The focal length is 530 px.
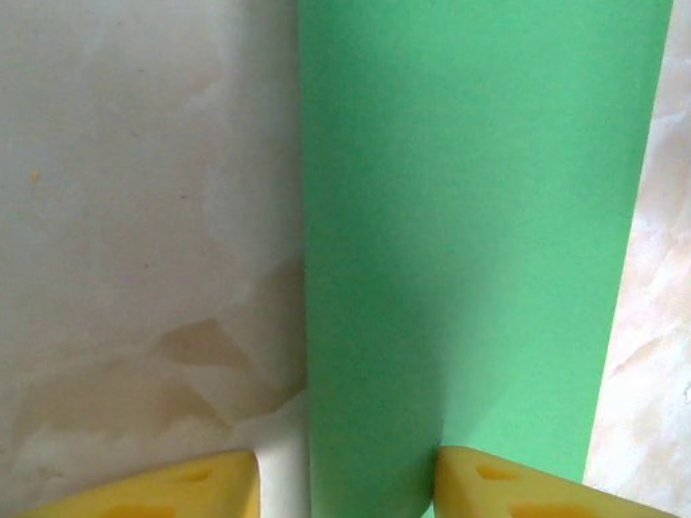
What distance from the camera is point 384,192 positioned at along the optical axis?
0.081 meters

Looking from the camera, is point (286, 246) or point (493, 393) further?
point (493, 393)

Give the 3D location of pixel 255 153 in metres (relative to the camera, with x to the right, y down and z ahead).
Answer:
(-0.013, -0.015, 0.076)

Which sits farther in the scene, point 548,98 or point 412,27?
point 548,98

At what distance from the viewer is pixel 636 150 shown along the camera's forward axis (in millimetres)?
121

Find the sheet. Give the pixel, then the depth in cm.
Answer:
(482, 193), 9.3 cm

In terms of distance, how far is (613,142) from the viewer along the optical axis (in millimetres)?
115

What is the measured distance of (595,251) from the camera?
0.400 feet

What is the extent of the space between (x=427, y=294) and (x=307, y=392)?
2.7 centimetres

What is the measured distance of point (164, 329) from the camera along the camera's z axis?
0.248 feet

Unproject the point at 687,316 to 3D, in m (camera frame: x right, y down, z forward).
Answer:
(0.105, 0.017, 0.161)

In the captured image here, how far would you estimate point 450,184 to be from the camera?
88 millimetres

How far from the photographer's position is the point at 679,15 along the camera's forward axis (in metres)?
0.119

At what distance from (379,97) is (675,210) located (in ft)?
0.344

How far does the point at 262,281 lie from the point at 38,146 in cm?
3.5

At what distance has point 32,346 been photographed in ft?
0.219

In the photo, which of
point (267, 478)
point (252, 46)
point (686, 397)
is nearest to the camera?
point (252, 46)

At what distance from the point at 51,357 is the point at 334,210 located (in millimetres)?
44
